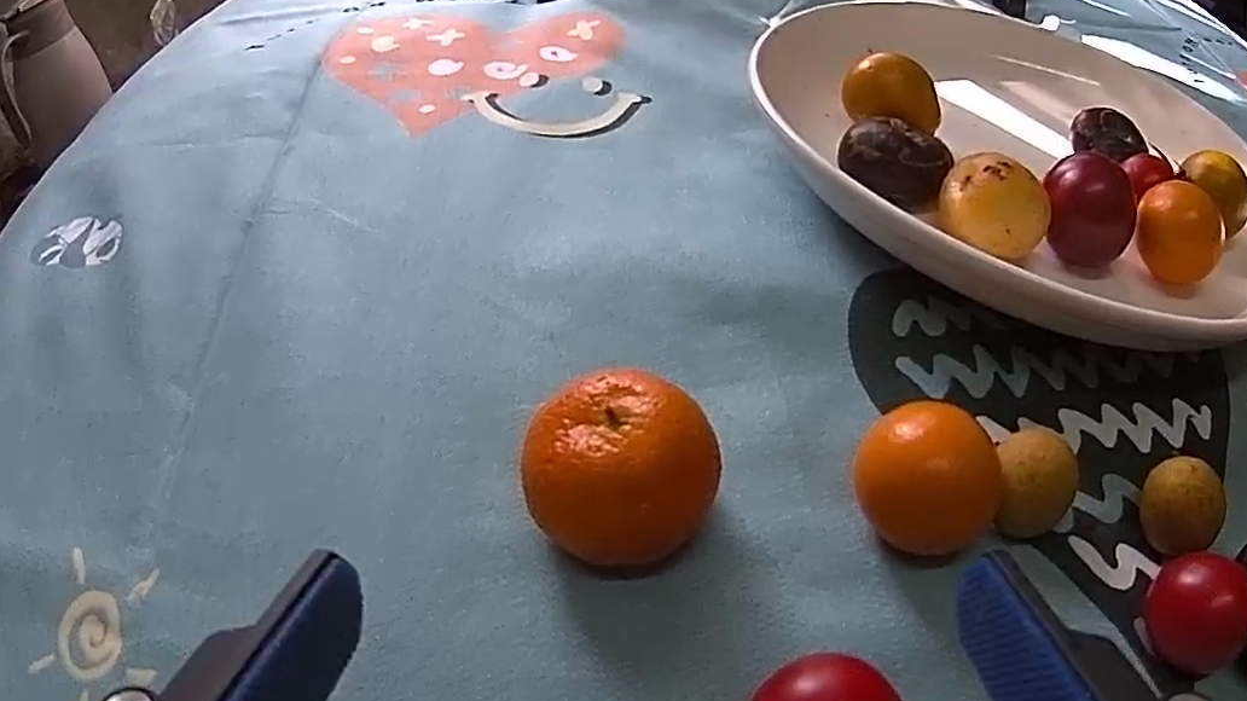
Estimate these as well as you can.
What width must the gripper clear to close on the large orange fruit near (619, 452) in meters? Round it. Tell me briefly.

About 0.04 metres, judging by the image.

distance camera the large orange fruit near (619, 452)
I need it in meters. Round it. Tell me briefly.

0.15 metres.

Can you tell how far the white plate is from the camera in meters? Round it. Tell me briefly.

I'd estimate 0.35 metres.

